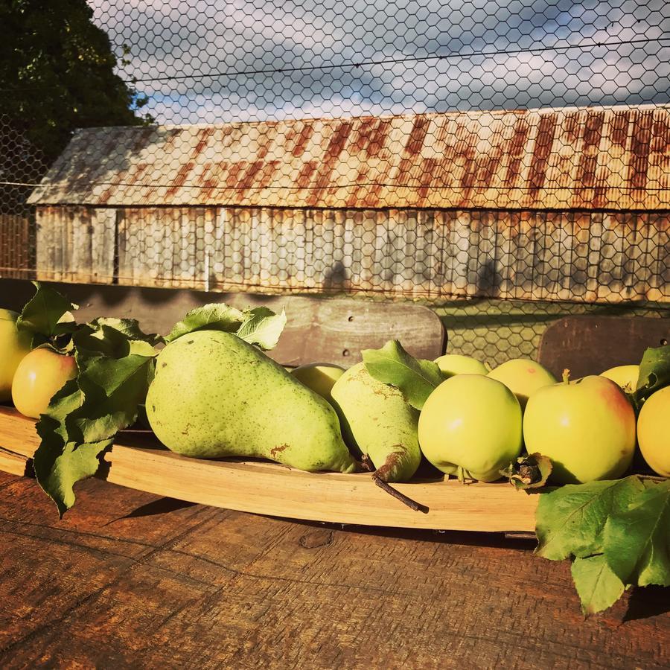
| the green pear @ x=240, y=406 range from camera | 71cm. |
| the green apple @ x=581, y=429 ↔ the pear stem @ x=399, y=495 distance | 11cm. |
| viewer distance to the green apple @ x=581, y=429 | 61cm. |
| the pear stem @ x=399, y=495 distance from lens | 61cm. |
